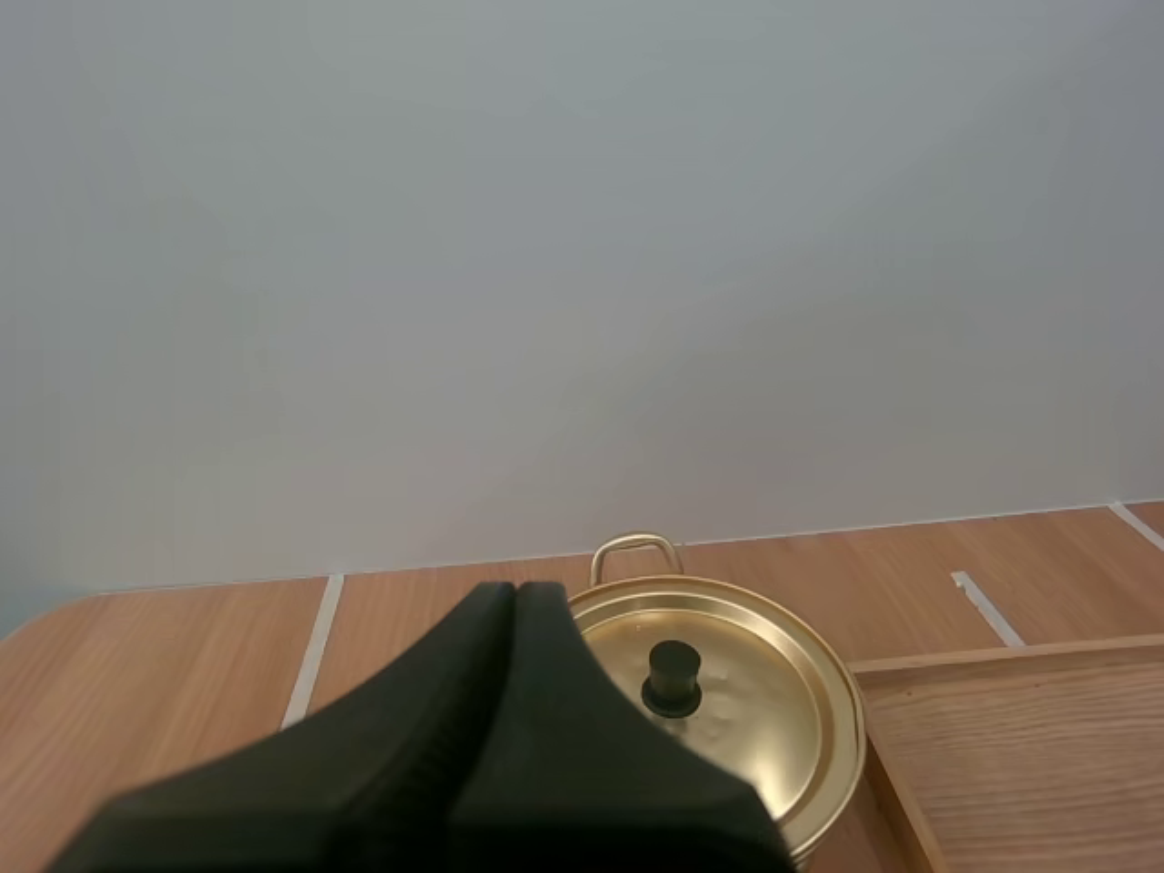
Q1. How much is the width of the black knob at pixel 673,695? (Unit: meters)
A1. ~0.023 m

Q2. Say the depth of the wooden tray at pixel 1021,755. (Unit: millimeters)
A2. ~366 mm

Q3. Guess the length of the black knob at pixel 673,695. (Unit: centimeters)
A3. ~3.4 cm

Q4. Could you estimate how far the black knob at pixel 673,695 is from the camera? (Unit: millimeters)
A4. ~318 mm

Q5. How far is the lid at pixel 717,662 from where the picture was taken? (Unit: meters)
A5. ~0.344 m

